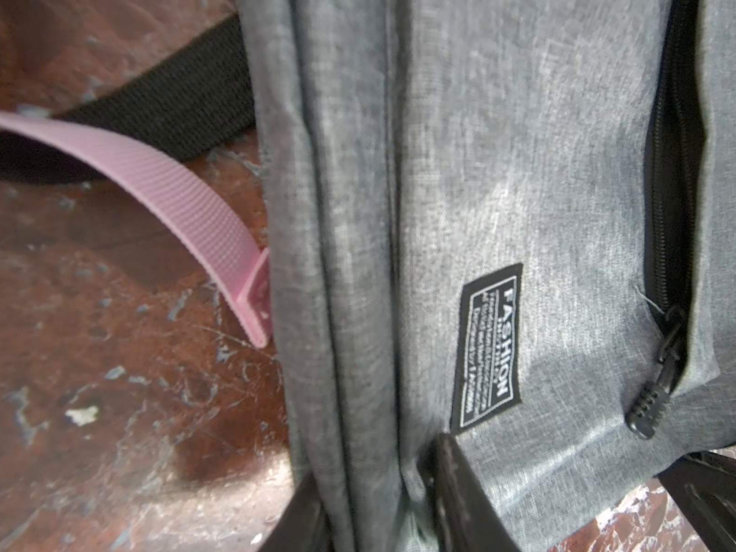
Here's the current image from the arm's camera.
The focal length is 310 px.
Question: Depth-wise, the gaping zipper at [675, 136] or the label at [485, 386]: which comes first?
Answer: label

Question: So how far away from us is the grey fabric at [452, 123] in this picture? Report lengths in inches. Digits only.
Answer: 3.0

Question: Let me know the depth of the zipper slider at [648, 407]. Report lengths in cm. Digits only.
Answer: 13.7

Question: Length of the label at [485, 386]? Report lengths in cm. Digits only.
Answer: 5.2

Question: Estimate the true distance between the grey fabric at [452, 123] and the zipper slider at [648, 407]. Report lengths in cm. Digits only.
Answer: 14.7

